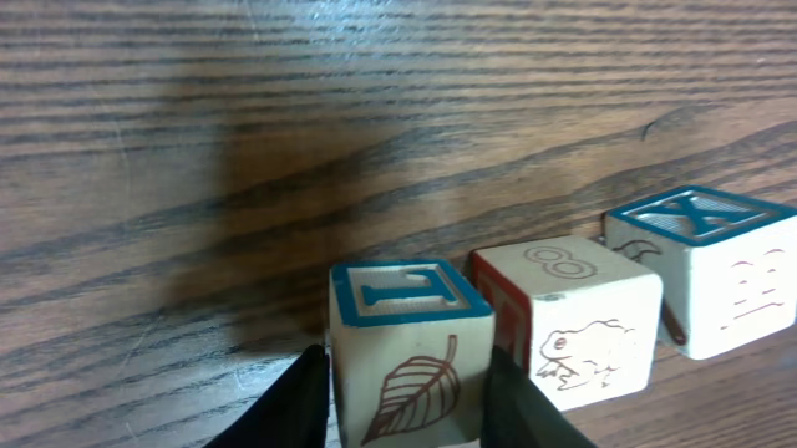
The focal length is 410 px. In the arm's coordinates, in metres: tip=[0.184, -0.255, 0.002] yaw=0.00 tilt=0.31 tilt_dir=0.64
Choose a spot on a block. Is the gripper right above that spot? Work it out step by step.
Block: pixel (411, 315)
Where the gripper would land: (395, 368)
Offset right in the picture ≈ 0.000 m
Offset up in the picture ≈ 0.021 m
Picture right, in the arm's axes = (cos(yaw), sin(yaw)) = (cos(0.00), sin(0.00)) = (1.000, 0.000)
Picture up, in the arm's axes = (-sin(yaw), cos(yaw)) = (0.000, 1.000)
Move = offset right * picture right + offset up * picture up = 0.000 * (1.000, 0.000) + 0.021 * (0.000, 1.000) = (0.000, 0.021) m
New position = tip + move = (0.184, -0.255) + (0.000, 0.021) = (0.184, -0.234) m
Distance to move = sqrt(0.000^2 + 0.021^2) = 0.021 m
Lined up (within 0.02 m)? 0.021 >= 0.02, so no
